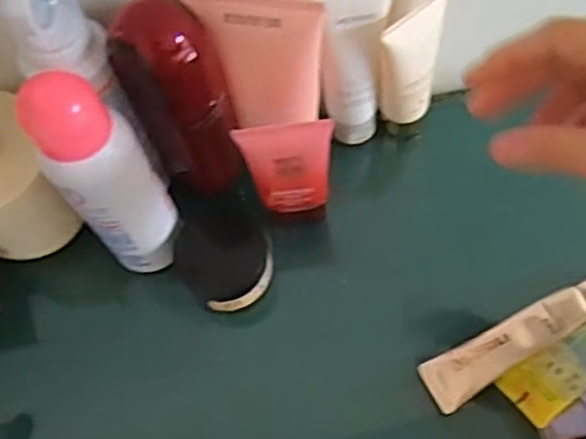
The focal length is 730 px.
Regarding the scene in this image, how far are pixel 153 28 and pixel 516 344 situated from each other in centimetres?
27.9

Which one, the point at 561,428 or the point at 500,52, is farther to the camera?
the point at 561,428

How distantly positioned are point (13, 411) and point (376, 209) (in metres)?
0.61

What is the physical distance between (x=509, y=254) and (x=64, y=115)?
1.377ft

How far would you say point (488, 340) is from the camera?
44.5 cm

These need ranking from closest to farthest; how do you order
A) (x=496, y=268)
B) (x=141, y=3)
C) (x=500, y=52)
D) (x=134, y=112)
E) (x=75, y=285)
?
(x=500, y=52)
(x=141, y=3)
(x=134, y=112)
(x=75, y=285)
(x=496, y=268)

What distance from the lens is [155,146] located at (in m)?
0.47

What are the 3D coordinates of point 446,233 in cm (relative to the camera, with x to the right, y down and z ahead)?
(13.9, 1.2, 63.9)

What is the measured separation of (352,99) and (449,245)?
0.736ft

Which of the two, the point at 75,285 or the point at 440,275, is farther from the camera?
the point at 440,275

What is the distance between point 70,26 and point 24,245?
0.16 m

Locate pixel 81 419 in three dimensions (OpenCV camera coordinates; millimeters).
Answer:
(-288, 278, 1062)

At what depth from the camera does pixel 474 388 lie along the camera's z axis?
440 millimetres

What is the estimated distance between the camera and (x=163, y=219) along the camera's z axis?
458mm

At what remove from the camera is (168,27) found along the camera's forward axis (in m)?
0.37

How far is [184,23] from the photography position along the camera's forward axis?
1.219 ft

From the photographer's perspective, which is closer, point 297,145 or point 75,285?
point 297,145

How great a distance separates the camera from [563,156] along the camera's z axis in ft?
0.85

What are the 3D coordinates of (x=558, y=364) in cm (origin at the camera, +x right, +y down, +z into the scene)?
(16.6, 9.1, 43.7)

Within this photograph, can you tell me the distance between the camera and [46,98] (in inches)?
13.28

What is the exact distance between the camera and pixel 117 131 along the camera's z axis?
373 mm

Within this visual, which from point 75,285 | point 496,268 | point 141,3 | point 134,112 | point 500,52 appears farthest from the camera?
point 496,268

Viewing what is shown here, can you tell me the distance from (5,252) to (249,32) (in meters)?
0.21
